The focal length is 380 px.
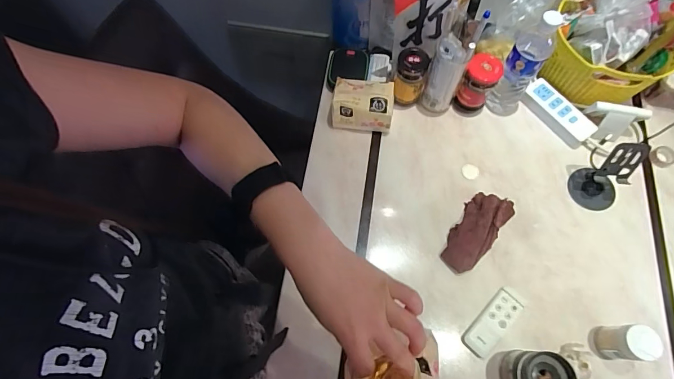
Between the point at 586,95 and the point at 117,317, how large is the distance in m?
0.909

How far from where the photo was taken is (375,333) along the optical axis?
0.338 m

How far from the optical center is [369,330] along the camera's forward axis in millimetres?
333

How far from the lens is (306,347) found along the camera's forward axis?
2.198ft

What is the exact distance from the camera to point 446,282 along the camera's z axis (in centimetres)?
69.8

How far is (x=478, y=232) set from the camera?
69.5 cm

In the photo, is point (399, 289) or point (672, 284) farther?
point (672, 284)

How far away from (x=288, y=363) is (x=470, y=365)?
0.311m

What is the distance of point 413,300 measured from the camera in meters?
0.340

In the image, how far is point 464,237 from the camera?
70.1 centimetres

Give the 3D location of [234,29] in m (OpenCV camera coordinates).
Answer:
(-0.293, -0.455, 1.086)

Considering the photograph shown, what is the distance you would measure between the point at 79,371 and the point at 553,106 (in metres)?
0.907

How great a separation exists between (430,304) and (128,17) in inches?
29.98

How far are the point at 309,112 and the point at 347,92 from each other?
0.536 metres

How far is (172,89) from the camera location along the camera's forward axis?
366 millimetres

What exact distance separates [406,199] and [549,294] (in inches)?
12.04

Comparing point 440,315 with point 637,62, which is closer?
point 440,315

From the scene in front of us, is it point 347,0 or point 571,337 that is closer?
point 571,337

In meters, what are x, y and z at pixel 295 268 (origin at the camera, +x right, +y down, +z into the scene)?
(-0.037, 0.071, 0.341)

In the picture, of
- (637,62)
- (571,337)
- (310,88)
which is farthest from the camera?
(310,88)

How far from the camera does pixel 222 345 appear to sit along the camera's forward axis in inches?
16.61

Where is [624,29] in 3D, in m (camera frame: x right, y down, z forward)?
(0.534, -0.297, 0.709)

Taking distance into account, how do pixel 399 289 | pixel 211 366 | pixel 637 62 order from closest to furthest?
1. pixel 399 289
2. pixel 211 366
3. pixel 637 62
